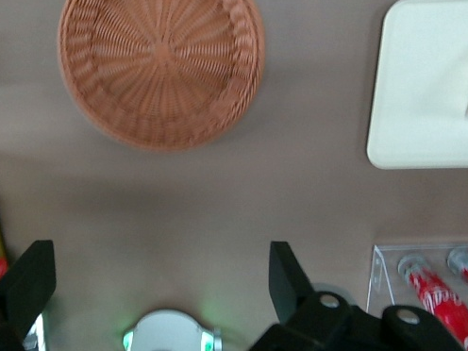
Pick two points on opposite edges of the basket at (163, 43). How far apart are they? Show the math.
True size ≈ 29.1 cm
Opposite edges: (58, 45), (263, 45)
Apparent size = 263 - 58 = 205 px
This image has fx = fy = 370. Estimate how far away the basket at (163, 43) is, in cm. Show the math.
Distance = focal length · true size / apparent size = 370 · 29.1 / 205 = 52.5 cm
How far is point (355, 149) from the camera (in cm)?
60.5
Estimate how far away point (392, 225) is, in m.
0.647
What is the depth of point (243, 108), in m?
0.536
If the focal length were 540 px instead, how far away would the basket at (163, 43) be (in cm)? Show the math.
Distance = focal length · true size / apparent size = 540 · 29.1 / 205 = 76.7 cm
